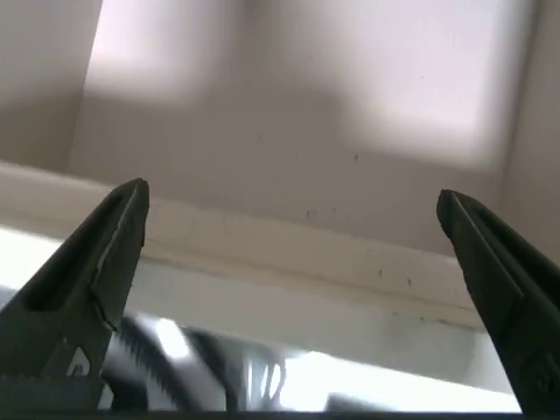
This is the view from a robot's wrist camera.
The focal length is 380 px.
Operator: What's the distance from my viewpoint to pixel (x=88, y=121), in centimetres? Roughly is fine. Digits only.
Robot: 24
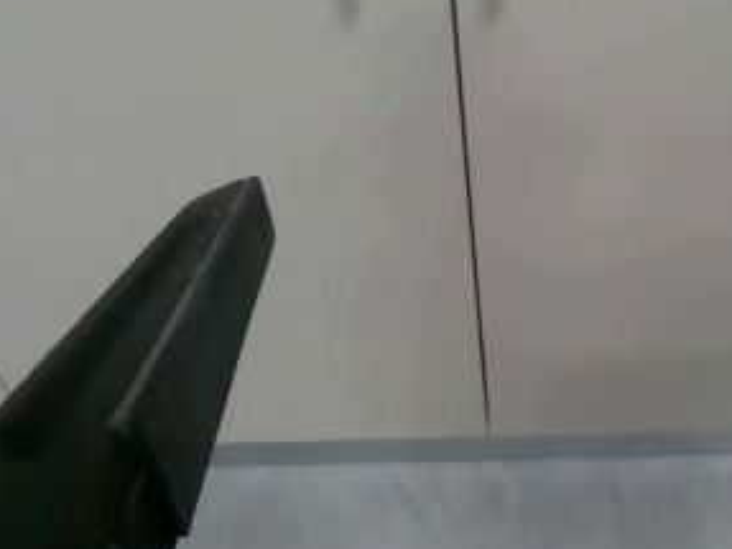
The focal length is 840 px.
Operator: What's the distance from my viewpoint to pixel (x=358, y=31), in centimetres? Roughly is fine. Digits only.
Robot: 45
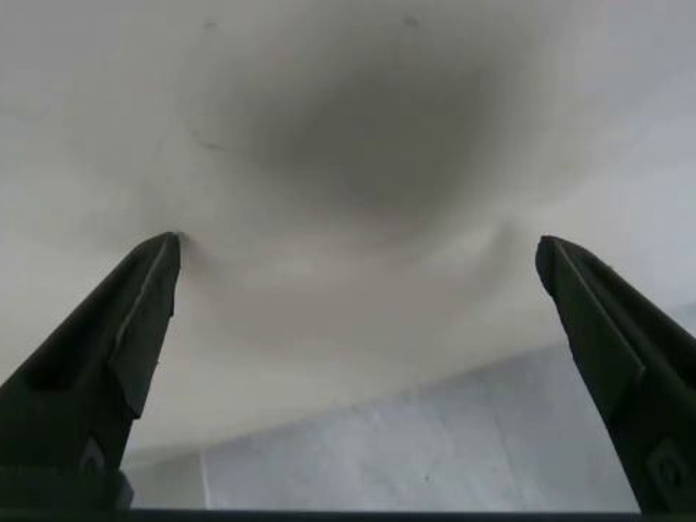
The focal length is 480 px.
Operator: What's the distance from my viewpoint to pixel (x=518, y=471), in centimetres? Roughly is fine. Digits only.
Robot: 59
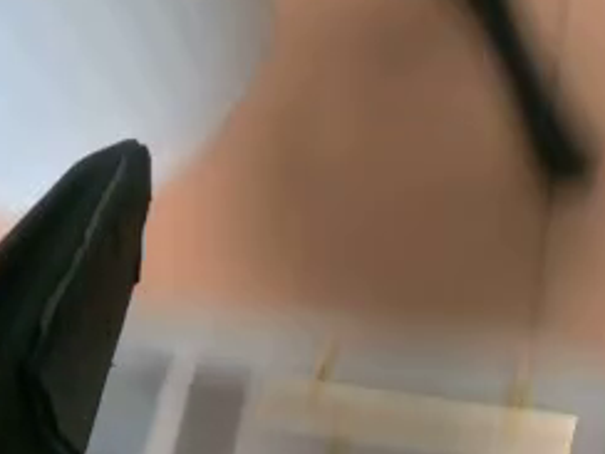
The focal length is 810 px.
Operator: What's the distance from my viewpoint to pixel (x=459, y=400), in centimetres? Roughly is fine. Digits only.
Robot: 24
